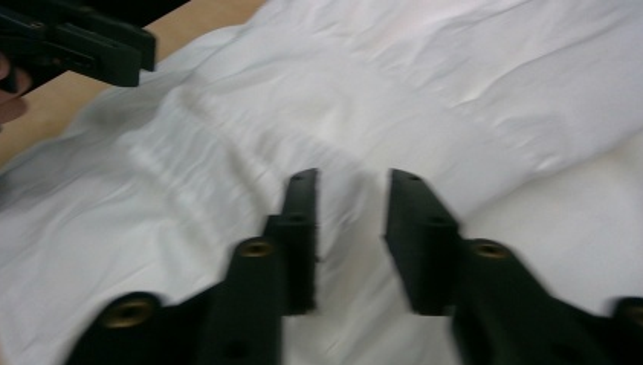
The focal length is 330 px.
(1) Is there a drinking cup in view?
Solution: No
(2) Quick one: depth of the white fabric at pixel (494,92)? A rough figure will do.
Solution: 0.25 m
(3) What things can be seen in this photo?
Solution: White cloth, tan surface, black grippers, part of a hand
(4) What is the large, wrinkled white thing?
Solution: A piece of cloth or clothing
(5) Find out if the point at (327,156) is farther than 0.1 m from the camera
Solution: Yes
